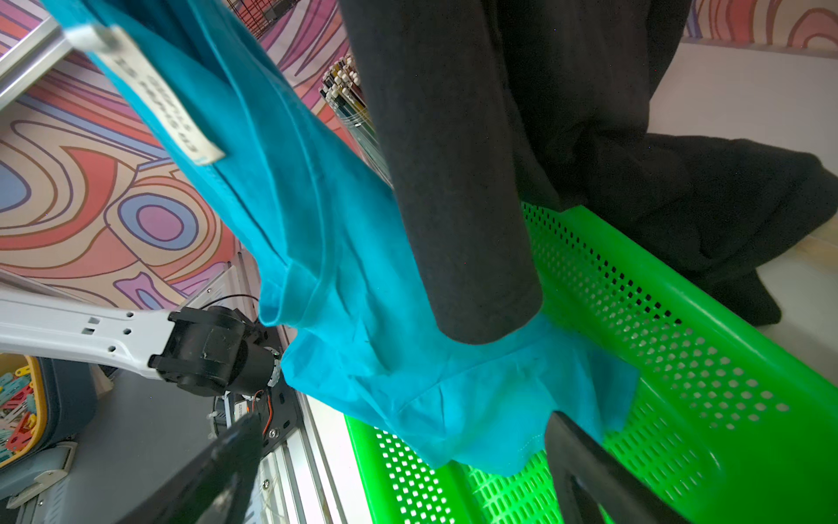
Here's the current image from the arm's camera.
Estimate how far from the lens the turquoise t-shirt seen at column 467, row 401 is. (Unit: mm) No need to be exact. Return JSON.
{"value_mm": 174}
What direction, left or right, puts the gripper in line with the turquoise t-shirt seen at column 467, row 401? Return JSON.
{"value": "right"}
Operator here: in the gripper camera, should I jog up or down to aim at the green basket seen at column 729, row 437? Return JSON.
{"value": "down"}
What is the forward (approach-axis) distance from the jaw tips to the green basket seen at column 729, row 437 in mm? No need to be exact. Return JSON.
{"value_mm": 70}
In order to align with the green basket seen at column 729, row 437, should the arm translate left or right? Return JSON.
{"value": "right"}
